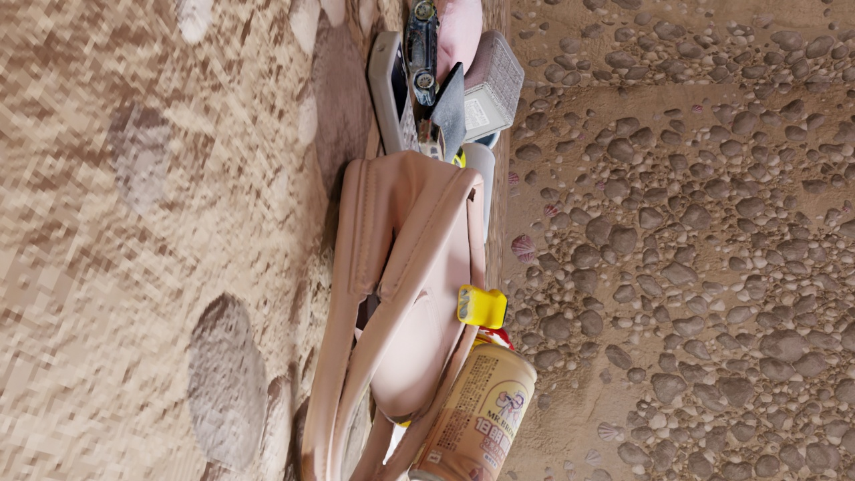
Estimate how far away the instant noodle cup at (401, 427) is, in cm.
55.5
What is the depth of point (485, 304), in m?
0.475
